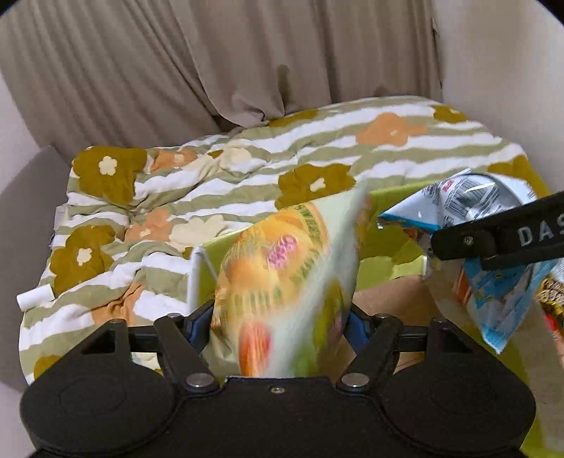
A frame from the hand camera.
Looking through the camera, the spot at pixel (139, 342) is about 8.5cm away.
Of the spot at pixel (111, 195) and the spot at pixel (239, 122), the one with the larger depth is the spot at pixel (239, 122).
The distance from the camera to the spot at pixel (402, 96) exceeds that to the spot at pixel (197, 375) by 101.6cm.
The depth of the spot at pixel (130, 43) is 73.6cm.
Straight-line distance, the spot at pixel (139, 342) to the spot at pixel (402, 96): 144.2cm.
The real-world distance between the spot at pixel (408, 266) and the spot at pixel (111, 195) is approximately 93.4cm.
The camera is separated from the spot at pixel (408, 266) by 27.8cm.
